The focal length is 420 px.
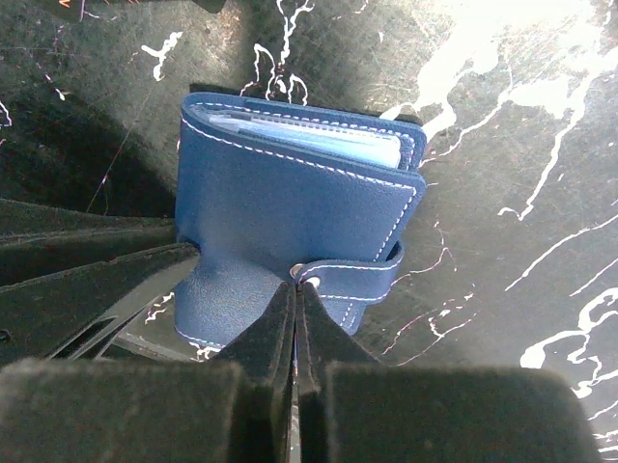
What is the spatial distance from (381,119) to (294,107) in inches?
1.09

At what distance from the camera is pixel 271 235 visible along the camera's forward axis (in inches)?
5.62

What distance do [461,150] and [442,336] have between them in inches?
4.00

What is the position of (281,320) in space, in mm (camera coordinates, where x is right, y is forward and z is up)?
(-7, 103, -22)

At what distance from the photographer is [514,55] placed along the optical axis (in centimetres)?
12.0

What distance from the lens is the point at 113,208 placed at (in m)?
0.154

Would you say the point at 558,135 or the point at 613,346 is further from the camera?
the point at 613,346

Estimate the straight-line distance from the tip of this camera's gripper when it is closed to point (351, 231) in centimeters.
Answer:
3.0

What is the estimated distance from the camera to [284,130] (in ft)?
0.418

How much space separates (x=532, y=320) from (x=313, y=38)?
6.34 inches

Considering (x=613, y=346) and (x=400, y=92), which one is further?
(x=613, y=346)

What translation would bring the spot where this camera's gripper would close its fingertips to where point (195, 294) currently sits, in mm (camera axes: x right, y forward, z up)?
(-40, 16, -5)

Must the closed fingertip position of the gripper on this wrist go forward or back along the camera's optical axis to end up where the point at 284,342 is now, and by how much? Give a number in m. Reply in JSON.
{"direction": "back", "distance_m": 0.059}

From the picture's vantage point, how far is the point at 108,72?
0.122 meters

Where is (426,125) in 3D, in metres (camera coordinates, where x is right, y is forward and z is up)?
(0.037, 0.134, 0.034)

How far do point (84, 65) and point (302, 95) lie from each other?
2.54 inches

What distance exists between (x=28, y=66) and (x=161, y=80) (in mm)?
39

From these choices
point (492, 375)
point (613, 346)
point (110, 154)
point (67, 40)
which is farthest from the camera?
point (613, 346)

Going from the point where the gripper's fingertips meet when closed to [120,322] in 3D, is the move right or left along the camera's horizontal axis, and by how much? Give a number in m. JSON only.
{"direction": "left", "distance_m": 0.058}

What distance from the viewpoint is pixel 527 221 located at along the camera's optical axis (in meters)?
0.158

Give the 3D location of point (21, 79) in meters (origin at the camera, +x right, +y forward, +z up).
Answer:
(-0.087, 0.124, 0.046)

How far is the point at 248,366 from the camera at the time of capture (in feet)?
0.247

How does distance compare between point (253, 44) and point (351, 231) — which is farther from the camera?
point (351, 231)

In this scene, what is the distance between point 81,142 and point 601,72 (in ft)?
0.532

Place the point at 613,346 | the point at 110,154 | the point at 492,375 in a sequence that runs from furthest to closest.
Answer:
the point at 613,346 → the point at 110,154 → the point at 492,375

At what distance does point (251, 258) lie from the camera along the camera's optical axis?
15.1cm

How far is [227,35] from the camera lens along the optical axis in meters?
0.116
